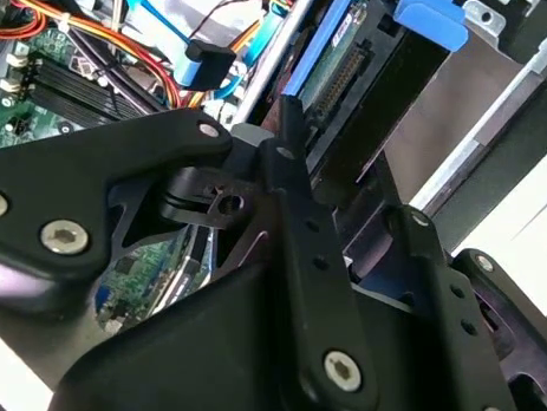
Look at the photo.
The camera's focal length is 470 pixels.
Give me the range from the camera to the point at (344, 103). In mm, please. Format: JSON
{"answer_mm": 134}
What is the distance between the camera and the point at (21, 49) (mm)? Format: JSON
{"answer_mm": 311}
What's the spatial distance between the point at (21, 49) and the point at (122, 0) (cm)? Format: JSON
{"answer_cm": 10.6}
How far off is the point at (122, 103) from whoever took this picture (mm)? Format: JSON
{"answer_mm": 325}
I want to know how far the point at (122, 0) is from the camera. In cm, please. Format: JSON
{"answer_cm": 25.0}
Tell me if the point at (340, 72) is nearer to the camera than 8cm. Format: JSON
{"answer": false}
